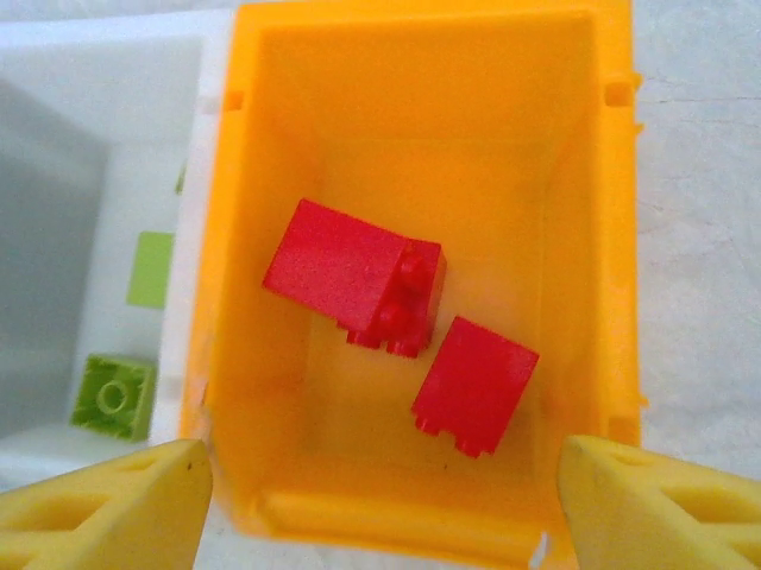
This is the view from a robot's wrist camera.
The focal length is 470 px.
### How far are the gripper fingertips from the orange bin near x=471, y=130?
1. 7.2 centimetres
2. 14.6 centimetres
2.

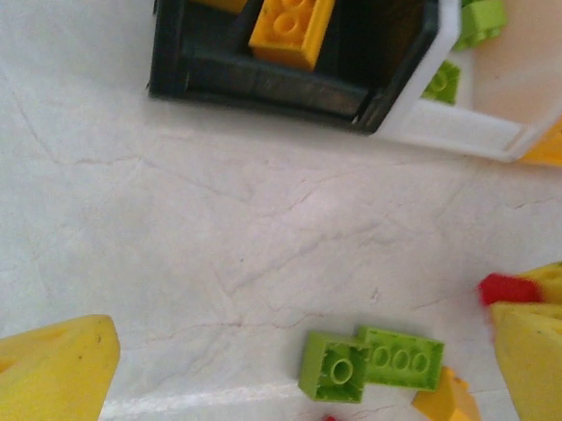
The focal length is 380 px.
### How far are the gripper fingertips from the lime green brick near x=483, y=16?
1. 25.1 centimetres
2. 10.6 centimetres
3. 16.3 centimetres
1.

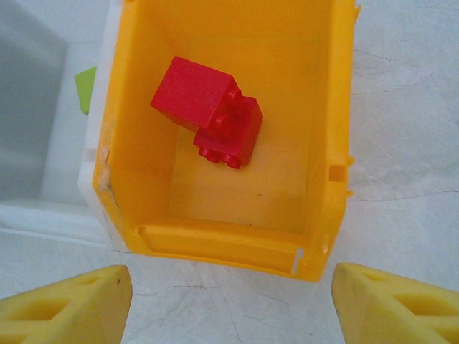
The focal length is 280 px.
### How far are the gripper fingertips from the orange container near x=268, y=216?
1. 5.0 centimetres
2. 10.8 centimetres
2.

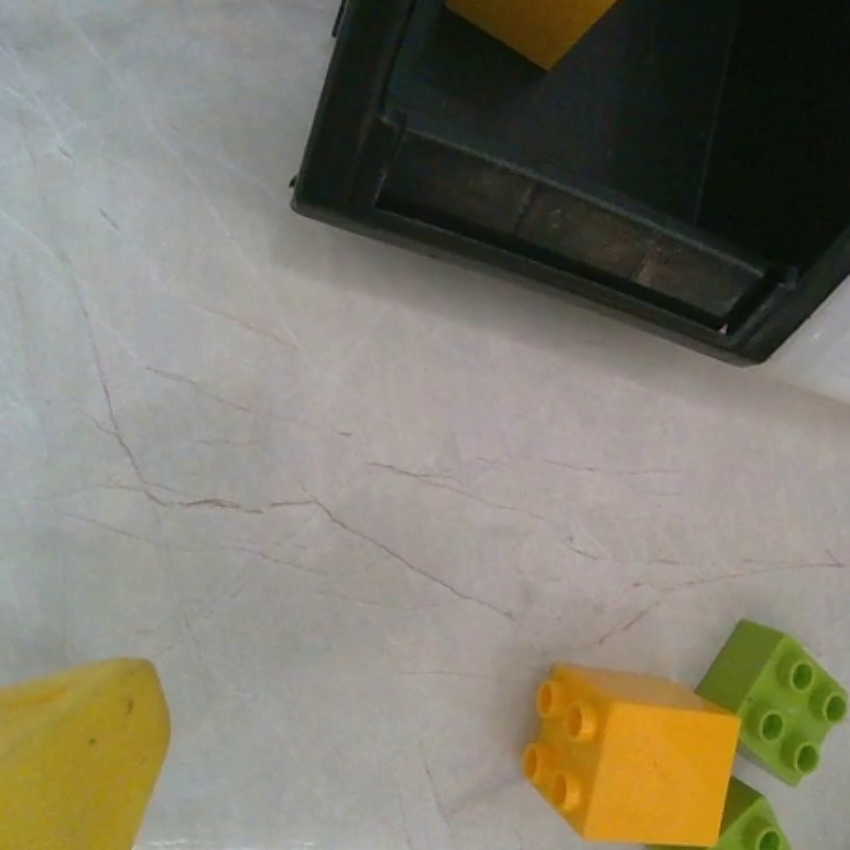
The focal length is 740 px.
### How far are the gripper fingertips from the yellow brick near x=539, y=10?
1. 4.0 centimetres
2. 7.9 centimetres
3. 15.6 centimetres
3.

